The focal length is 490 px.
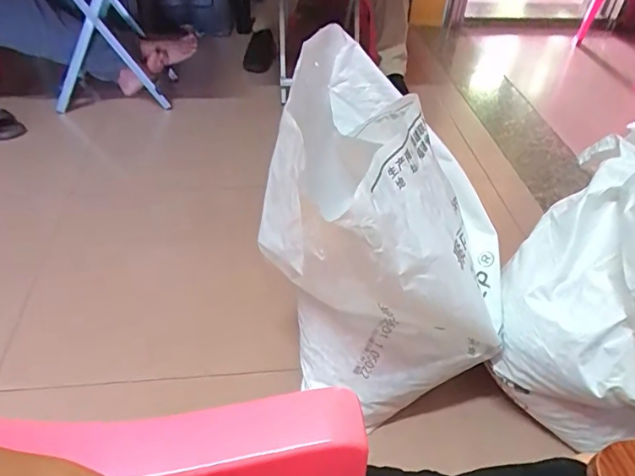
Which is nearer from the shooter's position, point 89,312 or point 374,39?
point 89,312

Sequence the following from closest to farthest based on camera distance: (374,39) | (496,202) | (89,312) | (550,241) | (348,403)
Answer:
1. (348,403)
2. (550,241)
3. (496,202)
4. (89,312)
5. (374,39)

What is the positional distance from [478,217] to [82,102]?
130.0cm

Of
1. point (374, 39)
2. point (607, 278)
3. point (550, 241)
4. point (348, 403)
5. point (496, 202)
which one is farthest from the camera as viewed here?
point (374, 39)

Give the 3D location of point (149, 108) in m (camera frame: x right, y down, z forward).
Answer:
(-0.572, -0.442, 1.683)

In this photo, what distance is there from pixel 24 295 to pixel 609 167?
1.591 meters

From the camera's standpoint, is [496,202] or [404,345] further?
[496,202]

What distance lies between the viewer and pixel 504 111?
1.795m

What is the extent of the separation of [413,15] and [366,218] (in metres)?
2.190

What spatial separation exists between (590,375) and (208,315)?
2.932 ft

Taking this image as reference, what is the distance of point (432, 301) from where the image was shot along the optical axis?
0.655 meters

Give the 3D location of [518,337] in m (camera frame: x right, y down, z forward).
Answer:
(0.316, 0.156, 0.773)

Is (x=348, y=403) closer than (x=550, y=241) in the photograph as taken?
Yes

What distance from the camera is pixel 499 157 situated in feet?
5.137

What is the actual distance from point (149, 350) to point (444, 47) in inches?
82.22

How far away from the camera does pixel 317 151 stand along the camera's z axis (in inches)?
33.18

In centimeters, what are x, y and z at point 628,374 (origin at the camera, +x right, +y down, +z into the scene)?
(42.7, 18.7, 67.7)

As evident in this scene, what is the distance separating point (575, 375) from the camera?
2.355 ft

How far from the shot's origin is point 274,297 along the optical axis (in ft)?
3.563

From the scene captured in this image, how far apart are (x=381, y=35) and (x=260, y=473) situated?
1950mm

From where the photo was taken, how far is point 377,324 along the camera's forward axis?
776mm

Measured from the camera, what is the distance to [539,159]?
59.84 inches

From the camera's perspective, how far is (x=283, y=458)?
361 millimetres
